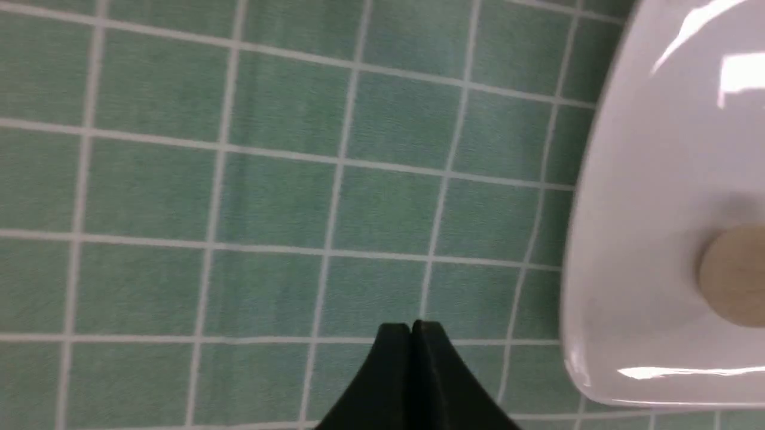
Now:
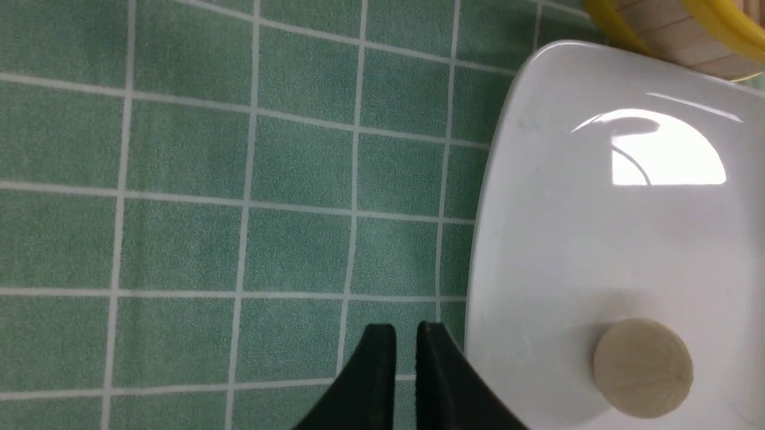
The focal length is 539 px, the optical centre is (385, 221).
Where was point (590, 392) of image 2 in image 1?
[691, 299]
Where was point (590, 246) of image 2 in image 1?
[716, 144]
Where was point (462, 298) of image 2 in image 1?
[569, 188]
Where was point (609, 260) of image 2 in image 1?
[735, 162]
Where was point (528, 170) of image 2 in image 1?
[660, 51]
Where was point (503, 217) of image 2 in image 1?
[625, 102]
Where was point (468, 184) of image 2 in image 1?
[591, 63]
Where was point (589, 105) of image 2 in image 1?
out of view
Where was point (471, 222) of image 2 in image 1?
[588, 106]
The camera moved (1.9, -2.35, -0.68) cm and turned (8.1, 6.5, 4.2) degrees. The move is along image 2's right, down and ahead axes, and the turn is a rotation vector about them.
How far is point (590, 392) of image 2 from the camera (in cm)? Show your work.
In image 1: (691, 299)
Lens distortion: small
Corrected for the turn = (691, 299) rotated by (-8.1, -6.5, -4.2) degrees = (629, 352)
Disparity in y = 352 − 392 = -40 px
Pixels from centre = 352 − 221 = 131 px
Depth = (focal length × move down − pixels from centre × move ahead) ÷ disparity = (539 × (-2.35) − 131 × (-0.68)) ÷ (-40) = (-1266.65 − (-89.08)) ÷ (-40) = -1177.57 ÷ (-40) = 29.4 cm
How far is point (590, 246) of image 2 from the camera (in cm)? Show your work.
In image 1: (716, 144)
Lens distortion: small
Corrected for the turn = (716, 144) rotated by (-8.1, -6.5, -4.2) degrees = (630, 203)
Disparity in y = 203 − 246 = -43 px
Pixels from centre = 203 − 221 = -18 px
Depth = (focal length × move down − pixels from centre × move ahead) ÷ disparity = (539 × (-2.35) − (-18) × (-0.68)) ÷ (-43) = (-1266.65 − 12.24) ÷ (-43) = -1278.89 ÷ (-43) = 29.7 cm
